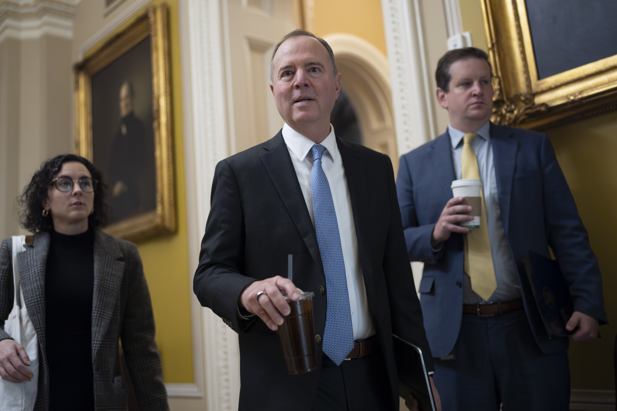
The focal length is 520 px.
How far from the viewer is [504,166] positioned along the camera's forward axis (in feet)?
7.26

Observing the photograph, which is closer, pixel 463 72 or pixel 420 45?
pixel 463 72

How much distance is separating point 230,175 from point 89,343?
51.9 inches

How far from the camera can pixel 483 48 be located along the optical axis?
2877 mm

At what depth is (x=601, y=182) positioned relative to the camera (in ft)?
8.01

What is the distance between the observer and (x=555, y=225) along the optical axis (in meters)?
2.16

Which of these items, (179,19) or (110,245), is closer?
(110,245)

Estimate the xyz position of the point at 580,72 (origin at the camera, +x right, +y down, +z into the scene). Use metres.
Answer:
(1.28, -0.63, 2.47)

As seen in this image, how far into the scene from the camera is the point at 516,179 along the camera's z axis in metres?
2.19

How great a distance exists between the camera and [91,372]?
2377 millimetres

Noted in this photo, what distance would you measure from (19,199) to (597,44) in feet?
15.2

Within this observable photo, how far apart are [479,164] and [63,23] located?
6.11m

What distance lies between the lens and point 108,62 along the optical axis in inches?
228

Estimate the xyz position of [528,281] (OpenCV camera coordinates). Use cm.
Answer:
(86, 29, 204)

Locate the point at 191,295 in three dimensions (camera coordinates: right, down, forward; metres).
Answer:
(-1.03, 0.79, 4.60)

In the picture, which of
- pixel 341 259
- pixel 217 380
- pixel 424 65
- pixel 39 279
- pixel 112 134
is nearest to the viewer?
pixel 341 259

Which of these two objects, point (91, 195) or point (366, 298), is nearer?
point (366, 298)

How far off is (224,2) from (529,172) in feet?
11.1

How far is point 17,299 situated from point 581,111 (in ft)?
8.95

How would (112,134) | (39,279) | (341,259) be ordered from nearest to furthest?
(341,259), (39,279), (112,134)

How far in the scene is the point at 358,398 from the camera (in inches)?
59.5

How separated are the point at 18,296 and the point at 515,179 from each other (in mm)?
2227

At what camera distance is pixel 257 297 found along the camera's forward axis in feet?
3.98
